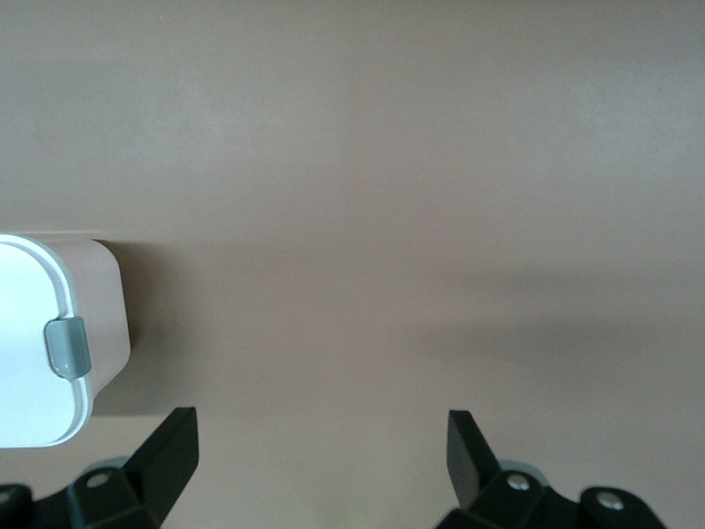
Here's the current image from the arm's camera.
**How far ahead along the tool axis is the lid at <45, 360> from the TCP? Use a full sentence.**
The axial distance from the jaws to the lid at <45, 360> is 0.276 m.

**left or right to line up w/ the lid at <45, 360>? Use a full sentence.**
The lid at <45, 360> is positioned to the gripper's left.

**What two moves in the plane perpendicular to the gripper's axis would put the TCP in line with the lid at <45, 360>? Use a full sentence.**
In the gripper's own frame, pointing the fingers straight at the lid at <45, 360> calls for a shift of 0.312 m left and 0.072 m down.

